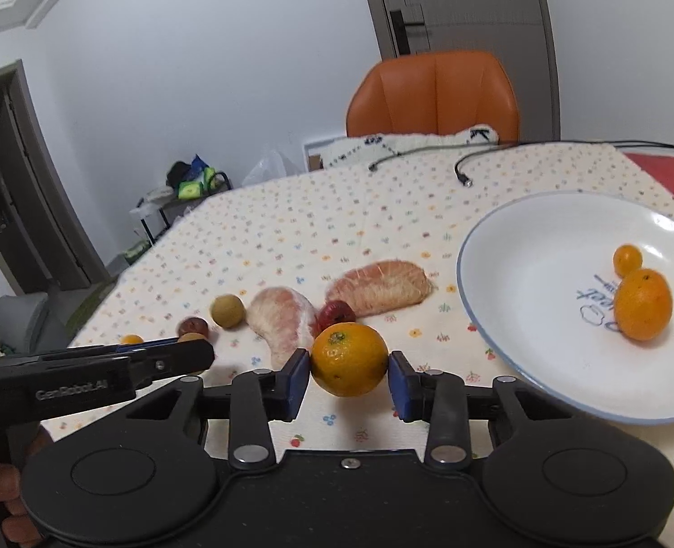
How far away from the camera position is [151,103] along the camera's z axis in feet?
5.422

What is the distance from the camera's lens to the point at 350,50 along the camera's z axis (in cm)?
138.8

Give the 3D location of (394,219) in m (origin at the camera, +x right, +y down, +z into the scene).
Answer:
(0.058, -0.055, 0.335)

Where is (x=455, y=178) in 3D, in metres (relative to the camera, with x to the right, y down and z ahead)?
(0.145, -0.118, 0.387)

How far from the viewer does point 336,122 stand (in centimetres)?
162.9

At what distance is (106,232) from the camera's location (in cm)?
231.9

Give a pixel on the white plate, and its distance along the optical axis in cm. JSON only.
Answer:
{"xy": [485, 320], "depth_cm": 15.9}

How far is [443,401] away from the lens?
80 millimetres

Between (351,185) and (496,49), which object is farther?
(496,49)

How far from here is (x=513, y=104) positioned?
0.627 metres

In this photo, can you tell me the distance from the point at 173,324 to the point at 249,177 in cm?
146.2

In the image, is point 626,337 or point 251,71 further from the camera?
point 251,71

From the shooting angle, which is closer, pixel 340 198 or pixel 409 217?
pixel 409 217

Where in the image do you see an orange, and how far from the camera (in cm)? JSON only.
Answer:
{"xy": [350, 360], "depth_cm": 12.8}

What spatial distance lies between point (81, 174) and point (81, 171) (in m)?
0.029

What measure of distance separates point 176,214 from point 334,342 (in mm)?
2125

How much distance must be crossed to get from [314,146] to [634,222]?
1.690 m

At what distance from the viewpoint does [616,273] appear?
0.605ft

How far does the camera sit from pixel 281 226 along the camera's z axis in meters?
0.391
